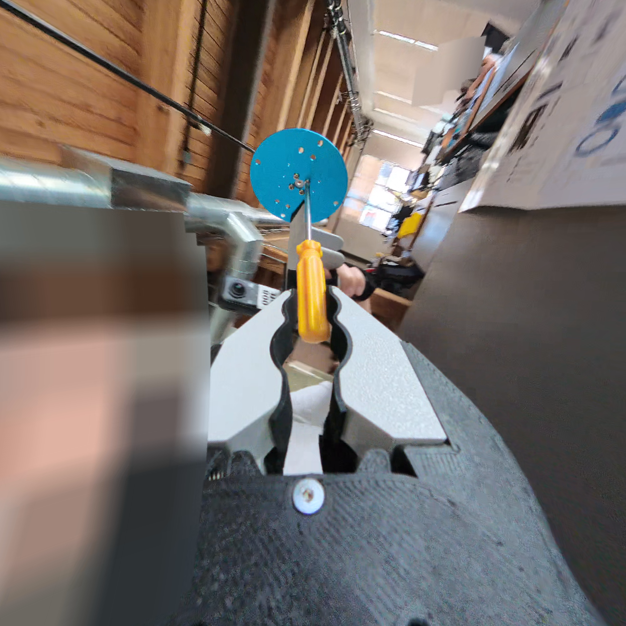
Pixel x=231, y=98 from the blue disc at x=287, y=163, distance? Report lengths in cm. 367.8
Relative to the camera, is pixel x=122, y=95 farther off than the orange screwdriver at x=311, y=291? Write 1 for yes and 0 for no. 1
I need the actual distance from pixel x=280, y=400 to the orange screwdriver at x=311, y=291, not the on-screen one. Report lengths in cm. 7.8
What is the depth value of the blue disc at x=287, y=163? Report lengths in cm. 20.2
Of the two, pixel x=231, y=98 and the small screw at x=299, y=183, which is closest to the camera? small screw at x=299, y=183
